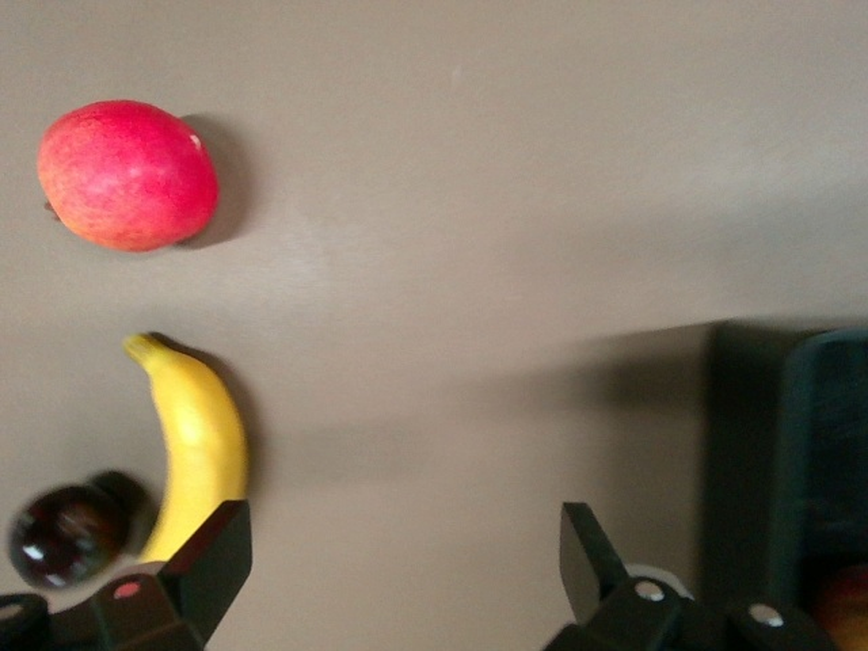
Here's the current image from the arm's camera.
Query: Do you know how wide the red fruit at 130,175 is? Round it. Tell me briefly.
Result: Around 0.08 m across.
